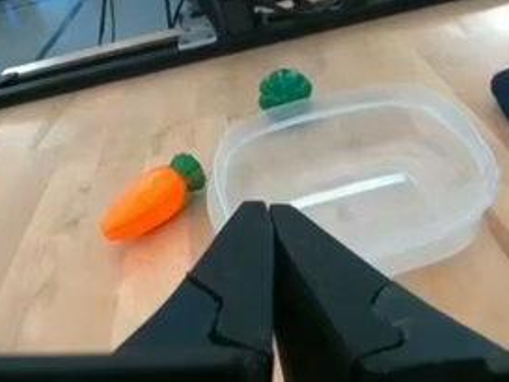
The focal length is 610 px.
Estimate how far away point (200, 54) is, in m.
0.77
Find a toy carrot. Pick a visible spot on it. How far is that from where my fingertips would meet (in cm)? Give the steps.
Where the fingertips would meet: at (275, 236), depth ≈ 11.0 cm
Toy carrot: at (150, 200), depth ≈ 44.4 cm
Ahead = object depth - fingertip depth = 44.4 - 11.0 = 33.4 cm
Right of the fingertips ≈ -6.1 cm
Down from the fingertips ≈ 3.2 cm
Straight-line distance = √(ahead² + right² + down²) = √(33.4² + (-6.1)² + 3.2²) = 34.1 cm
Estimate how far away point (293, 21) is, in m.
0.75
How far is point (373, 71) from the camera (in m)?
0.61
